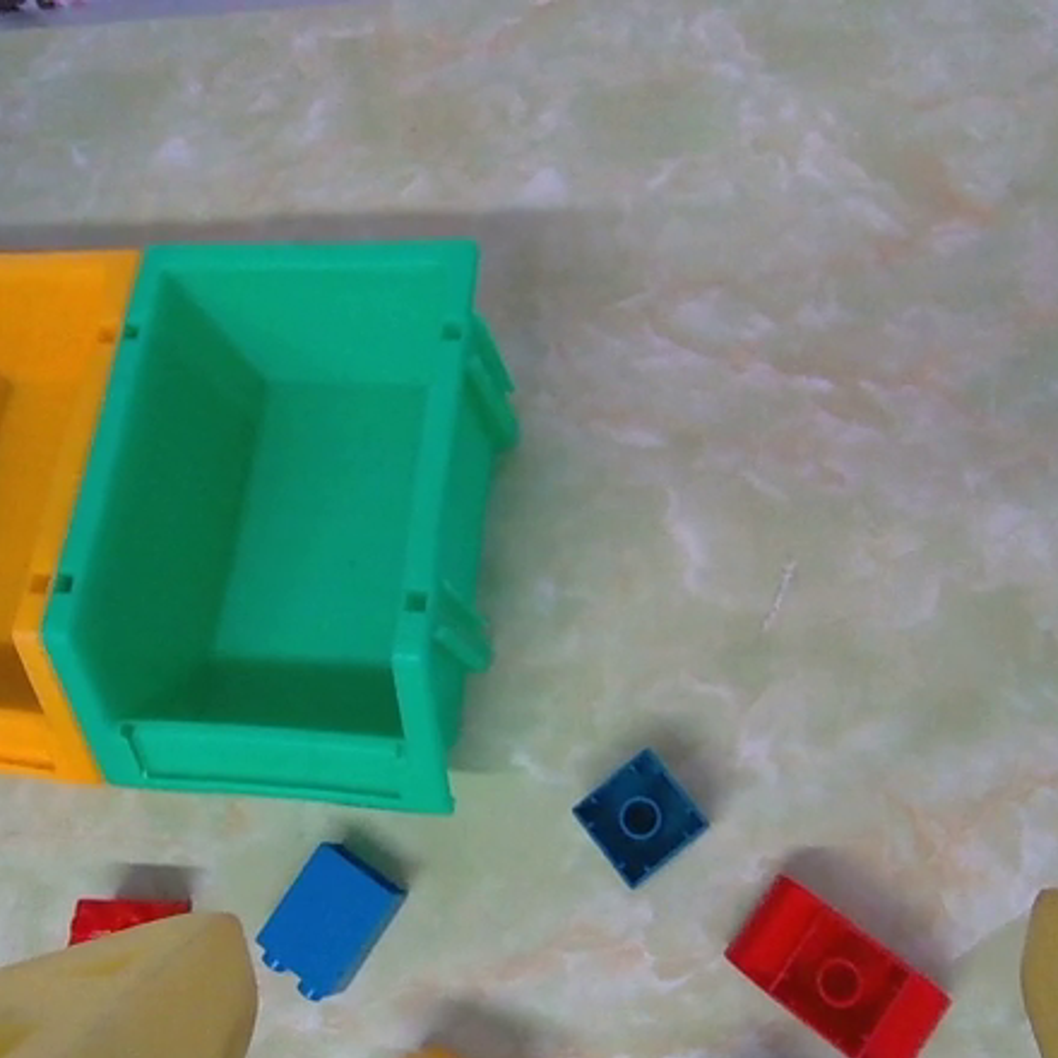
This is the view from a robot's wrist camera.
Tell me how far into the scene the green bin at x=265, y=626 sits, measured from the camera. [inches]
Looks like 14 in.
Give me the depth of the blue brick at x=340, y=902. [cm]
Estimated at 31 cm.
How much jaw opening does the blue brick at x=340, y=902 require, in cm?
Around 3 cm across.
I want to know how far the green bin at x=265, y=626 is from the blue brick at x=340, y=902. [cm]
Around 11 cm.
